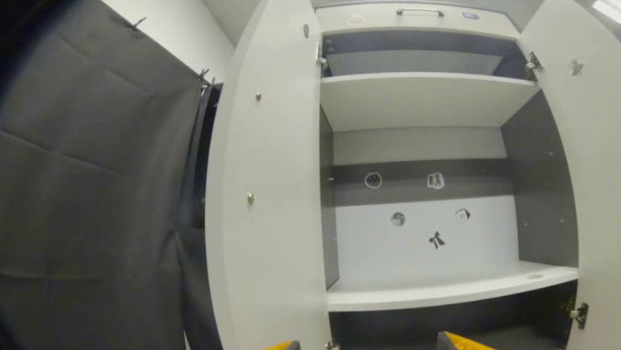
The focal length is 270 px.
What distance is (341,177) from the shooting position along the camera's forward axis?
68.6 cm

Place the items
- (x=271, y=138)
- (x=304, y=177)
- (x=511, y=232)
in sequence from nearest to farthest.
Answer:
1. (x=271, y=138)
2. (x=304, y=177)
3. (x=511, y=232)

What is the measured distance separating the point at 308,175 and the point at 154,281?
774mm

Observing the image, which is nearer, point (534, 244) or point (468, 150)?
point (534, 244)

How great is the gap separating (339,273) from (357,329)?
178 millimetres

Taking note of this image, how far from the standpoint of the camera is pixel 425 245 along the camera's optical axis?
595mm

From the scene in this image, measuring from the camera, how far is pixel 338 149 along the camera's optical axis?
70.7cm

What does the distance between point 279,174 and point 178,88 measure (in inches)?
42.89

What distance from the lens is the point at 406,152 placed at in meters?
0.67

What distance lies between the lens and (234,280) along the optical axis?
0.16 m

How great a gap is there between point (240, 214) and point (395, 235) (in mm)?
524

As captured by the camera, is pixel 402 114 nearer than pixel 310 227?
No

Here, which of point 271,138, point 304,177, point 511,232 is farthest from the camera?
point 511,232

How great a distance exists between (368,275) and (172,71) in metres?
1.24

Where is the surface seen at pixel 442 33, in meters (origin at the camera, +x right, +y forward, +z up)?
(0.275, 0.472, 0.394)

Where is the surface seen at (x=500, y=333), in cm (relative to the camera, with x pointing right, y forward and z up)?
(43.5, 38.6, -42.2)

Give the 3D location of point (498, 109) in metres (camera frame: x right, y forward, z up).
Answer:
(0.450, 0.510, 0.209)

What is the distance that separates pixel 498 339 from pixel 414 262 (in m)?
0.32

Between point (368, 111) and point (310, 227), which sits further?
point (368, 111)

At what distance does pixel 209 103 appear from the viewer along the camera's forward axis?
122.5 cm

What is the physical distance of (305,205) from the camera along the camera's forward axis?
0.36m

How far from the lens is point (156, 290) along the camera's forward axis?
72.3 cm

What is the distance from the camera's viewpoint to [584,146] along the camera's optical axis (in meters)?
0.25
